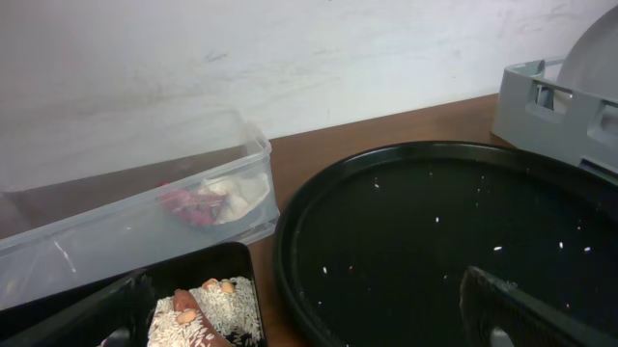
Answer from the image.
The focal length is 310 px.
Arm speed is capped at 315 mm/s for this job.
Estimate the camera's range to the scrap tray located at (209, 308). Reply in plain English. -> The depth is 289 millimetres.
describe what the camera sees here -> A big round black tray with a few light specks sits beside a clear plastic tub holding something pink and white, a black tray of pale grainy bits with reddish-brown pieces, and a grey rack, with dark gripper fingers at the bottom edge.
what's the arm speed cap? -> The arm speed is capped at 315 mm/s.
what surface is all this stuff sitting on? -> a brown tabletop against a white wall
